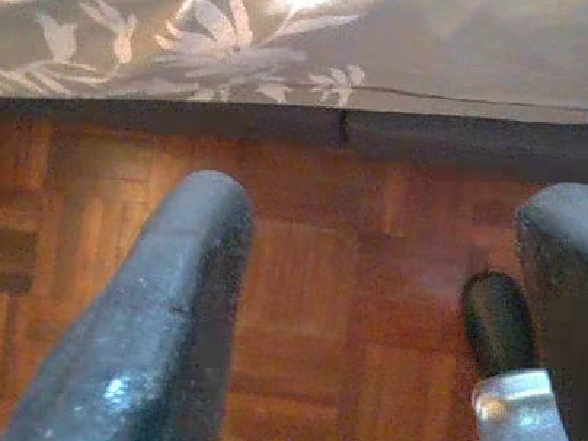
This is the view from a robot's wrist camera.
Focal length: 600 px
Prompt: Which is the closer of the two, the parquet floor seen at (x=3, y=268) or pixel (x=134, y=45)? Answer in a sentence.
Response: Of pixel (x=134, y=45) and the parquet floor seen at (x=3, y=268), the one nearer the lens is pixel (x=134, y=45).

